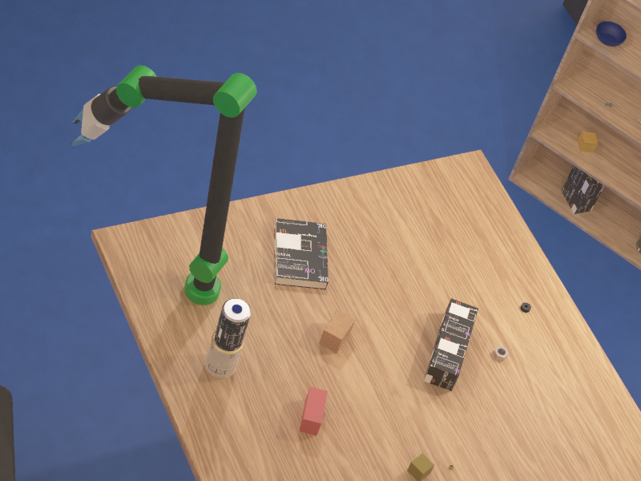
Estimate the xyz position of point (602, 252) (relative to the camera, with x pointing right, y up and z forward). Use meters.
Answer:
(0.938, -0.041, 5.553)

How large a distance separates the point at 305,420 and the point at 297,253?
0.500 metres

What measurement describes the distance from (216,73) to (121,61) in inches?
12.85

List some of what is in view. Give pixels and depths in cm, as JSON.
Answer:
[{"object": "nut", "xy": [502, 351], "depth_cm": 409.4}, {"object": "box", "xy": [336, 331], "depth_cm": 396.4}]

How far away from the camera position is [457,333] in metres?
4.024

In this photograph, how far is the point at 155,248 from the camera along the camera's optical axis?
408.1cm

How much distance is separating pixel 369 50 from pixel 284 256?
1974 millimetres

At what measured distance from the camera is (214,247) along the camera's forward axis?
3.860m

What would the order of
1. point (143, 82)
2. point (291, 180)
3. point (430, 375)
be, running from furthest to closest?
point (291, 180) > point (430, 375) > point (143, 82)

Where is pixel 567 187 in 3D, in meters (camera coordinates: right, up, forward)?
(0.835, 0.177, 5.633)

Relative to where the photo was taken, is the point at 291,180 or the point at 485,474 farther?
the point at 291,180

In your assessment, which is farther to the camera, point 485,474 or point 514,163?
point 514,163

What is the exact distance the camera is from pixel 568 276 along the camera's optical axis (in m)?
5.456

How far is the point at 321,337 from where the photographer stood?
3981mm

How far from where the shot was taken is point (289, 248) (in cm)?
413.0

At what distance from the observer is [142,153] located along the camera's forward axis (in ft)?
17.748

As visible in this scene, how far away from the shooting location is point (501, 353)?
4.100 meters

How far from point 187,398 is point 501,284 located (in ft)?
2.968
